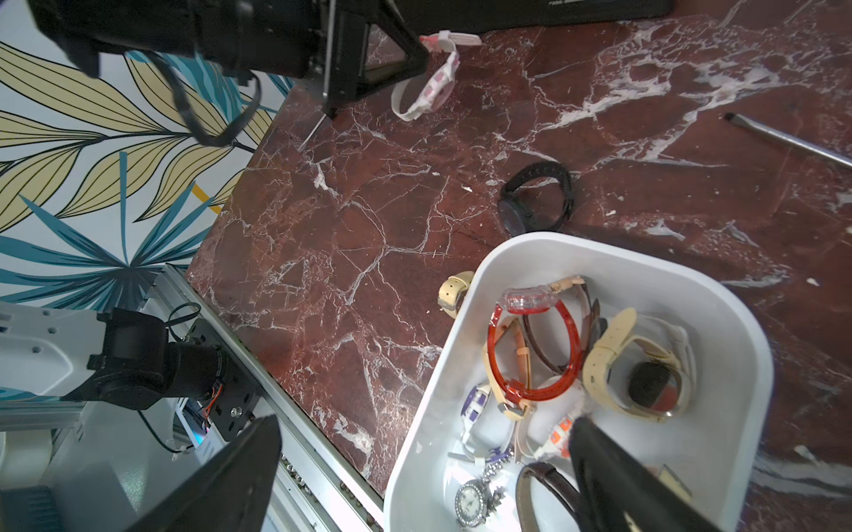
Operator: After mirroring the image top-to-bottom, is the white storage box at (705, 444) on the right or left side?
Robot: right
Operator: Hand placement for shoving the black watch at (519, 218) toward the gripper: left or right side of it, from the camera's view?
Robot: right
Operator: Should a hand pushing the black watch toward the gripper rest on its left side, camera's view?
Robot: no
